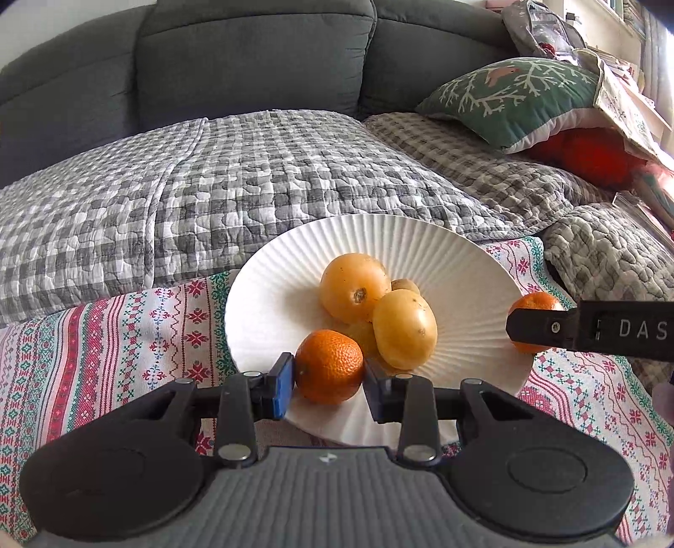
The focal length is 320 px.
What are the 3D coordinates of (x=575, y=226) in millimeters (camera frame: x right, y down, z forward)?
(279, -70, 267)

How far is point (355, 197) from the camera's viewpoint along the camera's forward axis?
0.29 meters

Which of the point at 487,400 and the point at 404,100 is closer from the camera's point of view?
the point at 487,400

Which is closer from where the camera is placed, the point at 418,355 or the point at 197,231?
the point at 418,355

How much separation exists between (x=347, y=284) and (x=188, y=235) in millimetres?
154

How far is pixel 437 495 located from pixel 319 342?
100mm

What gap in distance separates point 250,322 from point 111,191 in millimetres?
244

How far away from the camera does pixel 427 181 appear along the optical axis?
0.32 m

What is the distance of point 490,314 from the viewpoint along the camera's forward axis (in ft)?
0.68

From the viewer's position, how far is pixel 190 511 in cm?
4.1

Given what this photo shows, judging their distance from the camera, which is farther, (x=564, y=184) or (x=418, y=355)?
(x=564, y=184)

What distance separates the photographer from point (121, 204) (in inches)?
10.21

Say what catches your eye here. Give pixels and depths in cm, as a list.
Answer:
- grey checked quilt (253, 176): 30.4 cm
- green cushion (518, 97): 33.7 cm
- orange mandarin (329, 366): 13.7 cm
- dark sofa (253, 55): 54.1 cm
- white ribbed bowl (464, 253): 24.6 cm

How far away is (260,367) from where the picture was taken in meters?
0.17

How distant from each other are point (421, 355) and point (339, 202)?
16.9 centimetres

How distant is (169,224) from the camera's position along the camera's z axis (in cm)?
25.9

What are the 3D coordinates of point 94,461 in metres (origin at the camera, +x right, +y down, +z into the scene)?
(-0.051, 0.038, 0.046)

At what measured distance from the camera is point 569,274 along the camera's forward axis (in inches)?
10.18
